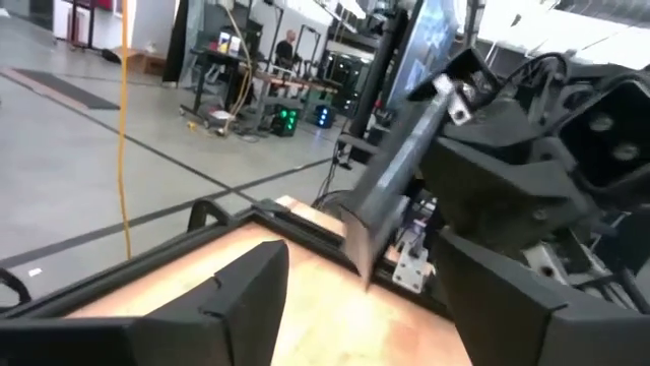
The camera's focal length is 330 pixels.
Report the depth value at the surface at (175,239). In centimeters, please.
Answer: Roughly 47.4 centimeters from the viewpoint.
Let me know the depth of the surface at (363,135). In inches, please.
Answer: The surface at (363,135) sits about 41.2 inches away.
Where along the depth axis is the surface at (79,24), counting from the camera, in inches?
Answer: Estimated at 221.2 inches.
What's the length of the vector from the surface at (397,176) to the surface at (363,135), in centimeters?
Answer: Straight line: 94.5 centimeters.
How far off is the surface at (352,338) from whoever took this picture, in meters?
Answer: It's 0.429 meters away.
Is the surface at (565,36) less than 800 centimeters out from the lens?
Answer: Yes
